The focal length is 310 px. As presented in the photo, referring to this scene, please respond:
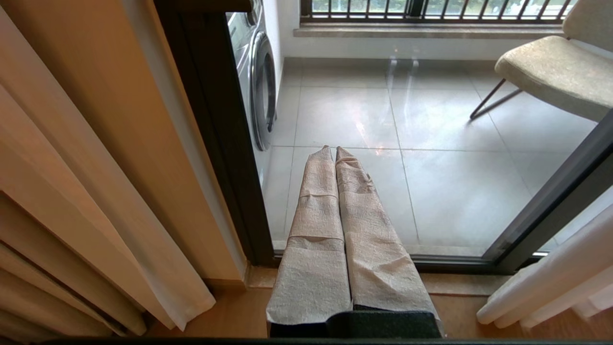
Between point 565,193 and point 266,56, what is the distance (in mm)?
1087

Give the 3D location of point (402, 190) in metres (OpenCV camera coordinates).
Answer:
(0.431, 0.026, 1.469)

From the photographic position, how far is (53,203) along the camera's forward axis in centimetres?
58.9

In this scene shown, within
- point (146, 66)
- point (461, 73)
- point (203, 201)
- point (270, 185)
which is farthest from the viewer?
point (461, 73)

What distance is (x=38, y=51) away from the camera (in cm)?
48.7

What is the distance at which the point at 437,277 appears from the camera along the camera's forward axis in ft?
4.033

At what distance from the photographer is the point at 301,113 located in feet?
5.870

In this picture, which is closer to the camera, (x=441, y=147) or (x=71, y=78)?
(x=71, y=78)

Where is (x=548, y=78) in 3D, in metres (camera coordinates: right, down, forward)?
(1.067, -0.483, 1.404)

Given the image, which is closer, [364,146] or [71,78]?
[71,78]

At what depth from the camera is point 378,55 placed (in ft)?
6.454

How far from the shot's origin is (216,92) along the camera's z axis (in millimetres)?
640

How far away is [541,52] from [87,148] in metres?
1.915

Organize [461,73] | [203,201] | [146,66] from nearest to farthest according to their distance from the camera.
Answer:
1. [146,66]
2. [203,201]
3. [461,73]

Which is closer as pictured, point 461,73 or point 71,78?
point 71,78

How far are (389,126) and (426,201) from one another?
1.681 feet

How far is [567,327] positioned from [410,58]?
157.5 cm

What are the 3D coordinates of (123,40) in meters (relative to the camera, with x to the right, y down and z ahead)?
(-0.285, -0.222, 0.470)

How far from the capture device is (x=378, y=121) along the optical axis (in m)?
1.751

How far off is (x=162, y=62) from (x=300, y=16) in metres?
1.569

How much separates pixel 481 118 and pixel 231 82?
5.218 ft

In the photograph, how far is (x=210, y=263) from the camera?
1.043 meters

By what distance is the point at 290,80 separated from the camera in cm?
198.9
